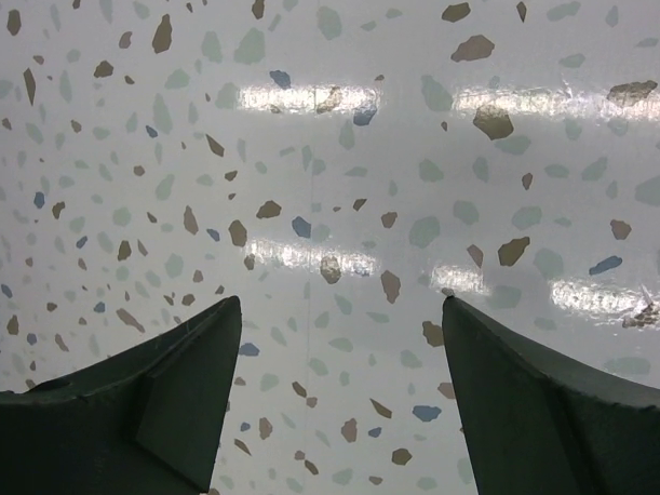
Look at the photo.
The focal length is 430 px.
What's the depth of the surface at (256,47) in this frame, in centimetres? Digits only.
26.0
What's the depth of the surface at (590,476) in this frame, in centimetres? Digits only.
6.0
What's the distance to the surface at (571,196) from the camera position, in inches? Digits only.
8.4
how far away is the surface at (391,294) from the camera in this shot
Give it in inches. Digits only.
10.4
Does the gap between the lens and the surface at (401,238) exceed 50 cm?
no
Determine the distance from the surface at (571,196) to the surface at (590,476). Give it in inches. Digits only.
7.3
